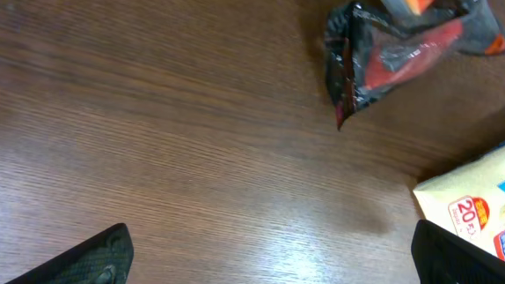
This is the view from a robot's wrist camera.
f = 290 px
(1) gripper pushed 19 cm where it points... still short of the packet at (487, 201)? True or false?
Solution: false
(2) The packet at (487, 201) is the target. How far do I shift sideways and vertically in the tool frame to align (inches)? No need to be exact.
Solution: Shift 7 in to the right and 3 in down.
